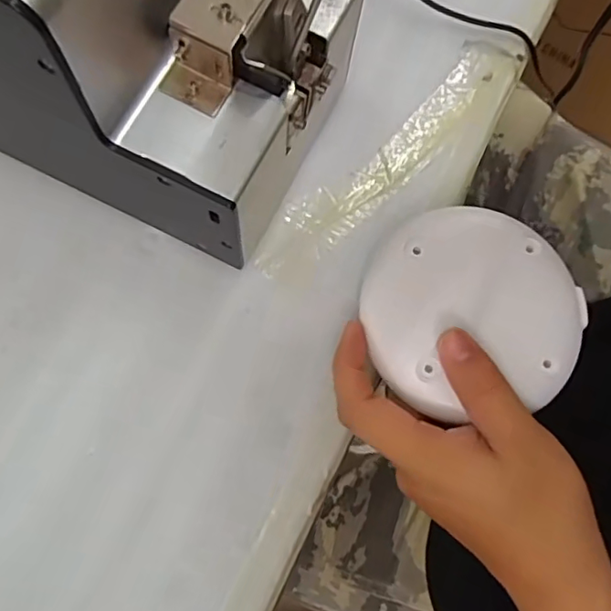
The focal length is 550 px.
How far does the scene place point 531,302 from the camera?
261 millimetres

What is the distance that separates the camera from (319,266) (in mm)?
281

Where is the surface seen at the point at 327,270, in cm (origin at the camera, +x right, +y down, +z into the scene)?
(1.1, -1.8, 28.1)

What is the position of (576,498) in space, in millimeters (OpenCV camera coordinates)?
(118, 84, 237)

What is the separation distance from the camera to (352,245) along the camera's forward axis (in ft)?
0.94

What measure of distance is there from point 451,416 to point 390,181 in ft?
0.42

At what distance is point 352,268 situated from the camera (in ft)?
0.93

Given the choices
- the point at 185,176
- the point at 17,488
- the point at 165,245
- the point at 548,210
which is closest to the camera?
the point at 185,176

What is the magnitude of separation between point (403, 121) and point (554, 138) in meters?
0.26

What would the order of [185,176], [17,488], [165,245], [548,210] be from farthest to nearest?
[548,210], [165,245], [17,488], [185,176]

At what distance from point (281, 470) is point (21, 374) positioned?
130 mm

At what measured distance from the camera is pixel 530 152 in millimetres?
495

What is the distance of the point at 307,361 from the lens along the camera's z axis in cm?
26.9

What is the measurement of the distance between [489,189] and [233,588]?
1.338 feet

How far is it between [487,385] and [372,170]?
13.1 cm

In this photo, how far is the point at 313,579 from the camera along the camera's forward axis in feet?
1.44

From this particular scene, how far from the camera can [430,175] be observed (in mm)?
298

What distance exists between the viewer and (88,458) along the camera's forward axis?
0.25 metres

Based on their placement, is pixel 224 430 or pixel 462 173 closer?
pixel 224 430

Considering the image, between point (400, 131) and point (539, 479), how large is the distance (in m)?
0.19

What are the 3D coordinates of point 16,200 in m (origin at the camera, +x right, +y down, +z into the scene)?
(-0.146, -0.053, 0.282)

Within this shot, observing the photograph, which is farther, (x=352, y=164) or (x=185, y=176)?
(x=352, y=164)

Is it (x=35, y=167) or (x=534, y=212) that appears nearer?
(x=35, y=167)
